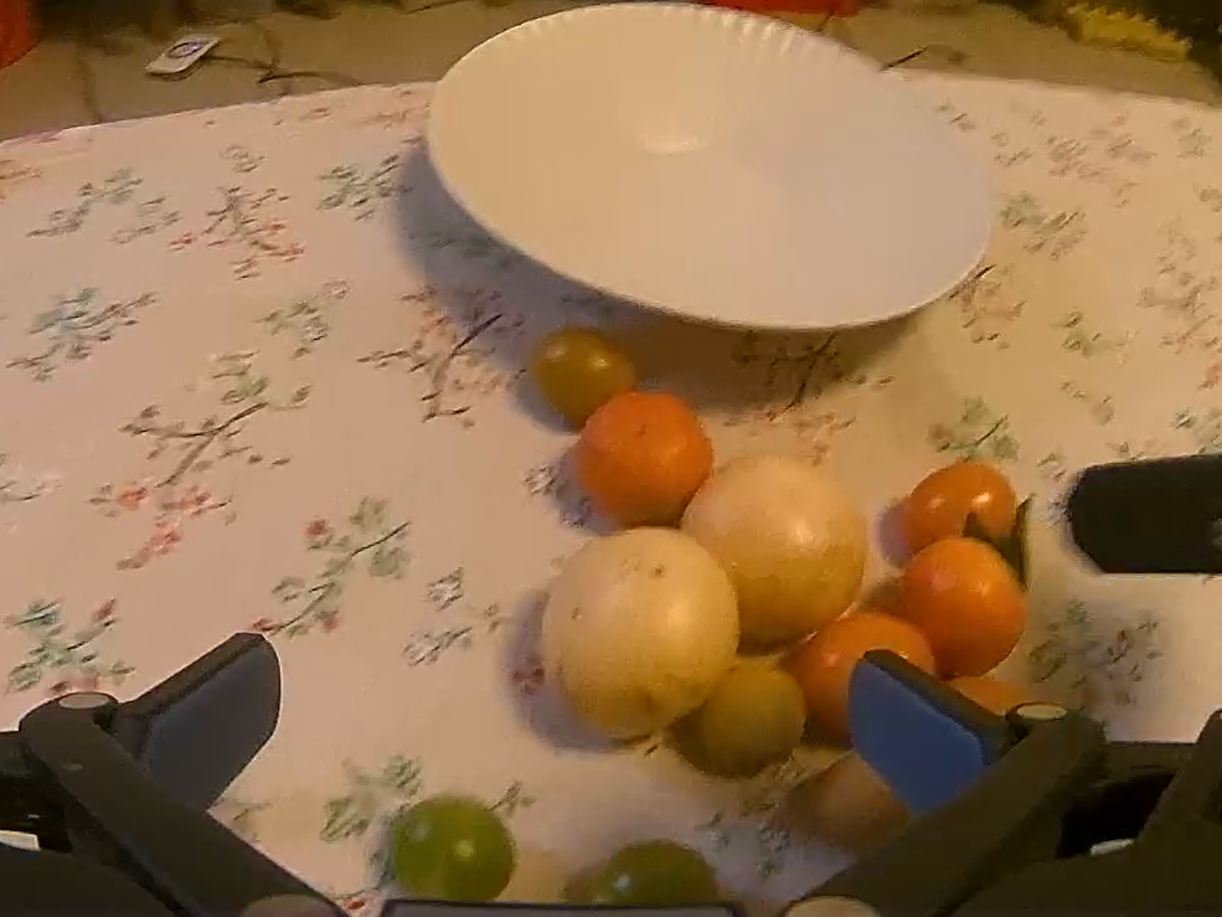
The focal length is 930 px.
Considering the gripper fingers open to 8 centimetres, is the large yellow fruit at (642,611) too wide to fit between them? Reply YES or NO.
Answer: NO.
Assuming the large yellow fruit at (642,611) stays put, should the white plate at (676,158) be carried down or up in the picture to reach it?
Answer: Down.
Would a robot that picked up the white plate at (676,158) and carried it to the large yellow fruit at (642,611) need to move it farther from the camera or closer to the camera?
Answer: Closer.
